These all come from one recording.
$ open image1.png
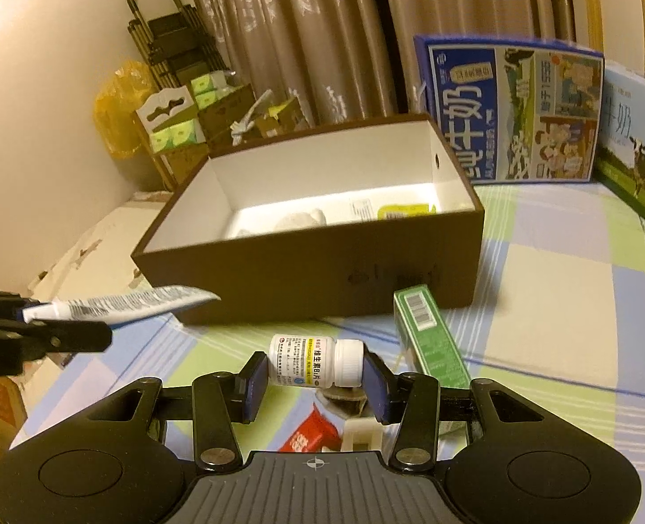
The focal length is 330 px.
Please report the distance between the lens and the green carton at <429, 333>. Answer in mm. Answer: Estimated at 242 mm.
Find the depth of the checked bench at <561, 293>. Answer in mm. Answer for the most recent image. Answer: Roughly 293 mm from the viewpoint.
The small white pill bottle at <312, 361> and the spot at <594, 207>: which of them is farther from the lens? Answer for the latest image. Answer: The spot at <594, 207>, I'd say.
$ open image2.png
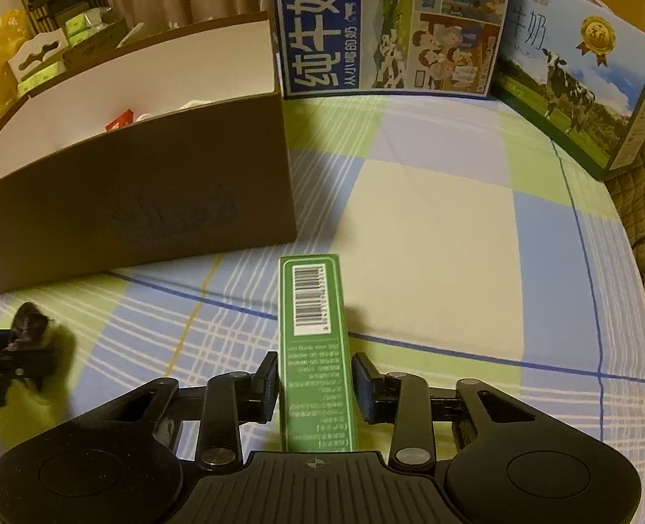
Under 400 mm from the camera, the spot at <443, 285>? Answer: Yes
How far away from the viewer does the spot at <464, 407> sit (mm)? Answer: Maybe 77 mm.
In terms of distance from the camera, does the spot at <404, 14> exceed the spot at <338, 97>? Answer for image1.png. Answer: No
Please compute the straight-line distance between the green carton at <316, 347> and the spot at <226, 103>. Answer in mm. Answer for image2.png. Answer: About 122 mm, straight-line.
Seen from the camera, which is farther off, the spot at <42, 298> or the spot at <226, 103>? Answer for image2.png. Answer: The spot at <42, 298> is the farther one.
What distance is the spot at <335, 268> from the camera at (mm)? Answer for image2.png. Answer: Roughly 145 mm from the viewpoint.
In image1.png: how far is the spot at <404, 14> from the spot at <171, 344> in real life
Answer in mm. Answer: Close to 1451 mm.
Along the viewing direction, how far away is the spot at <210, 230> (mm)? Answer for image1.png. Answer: The camera is 481 mm from the spot at <210, 230>.
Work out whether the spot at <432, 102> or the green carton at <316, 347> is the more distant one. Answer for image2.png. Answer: My answer is the spot at <432, 102>.
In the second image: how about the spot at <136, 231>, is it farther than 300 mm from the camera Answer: No
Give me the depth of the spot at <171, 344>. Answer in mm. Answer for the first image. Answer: 367 mm from the camera.
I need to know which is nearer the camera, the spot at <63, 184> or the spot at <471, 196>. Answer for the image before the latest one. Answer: The spot at <471, 196> is closest.
